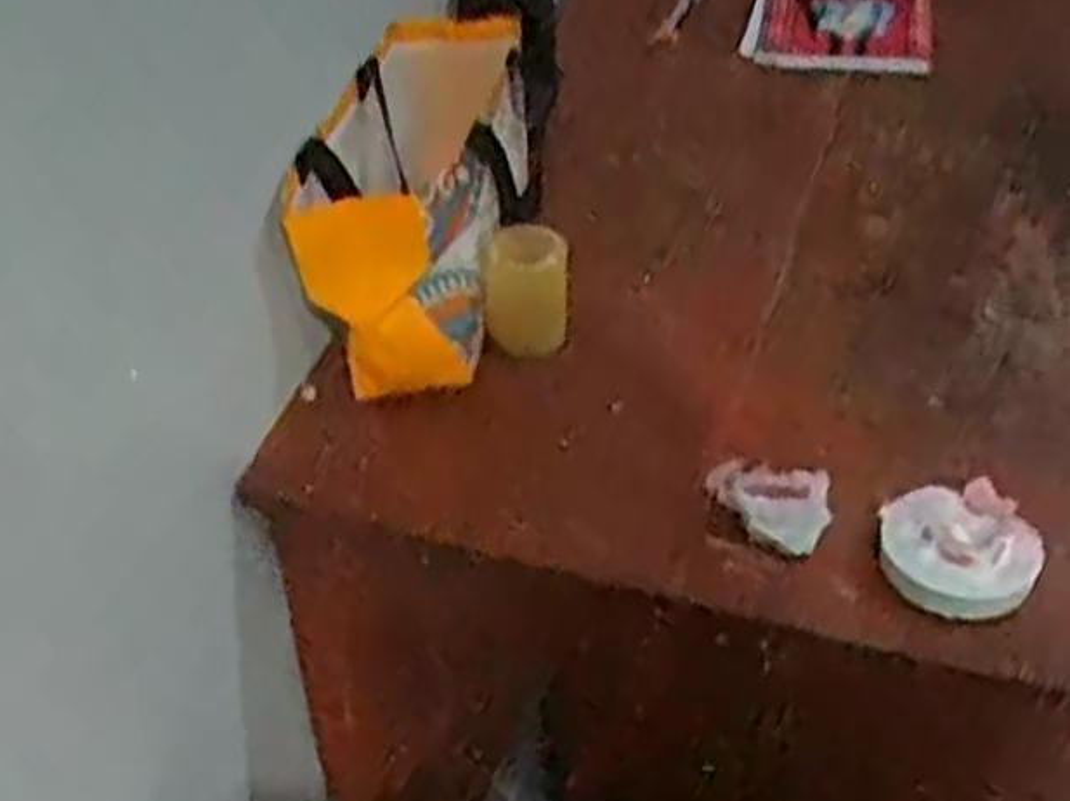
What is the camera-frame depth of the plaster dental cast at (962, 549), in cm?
92.1
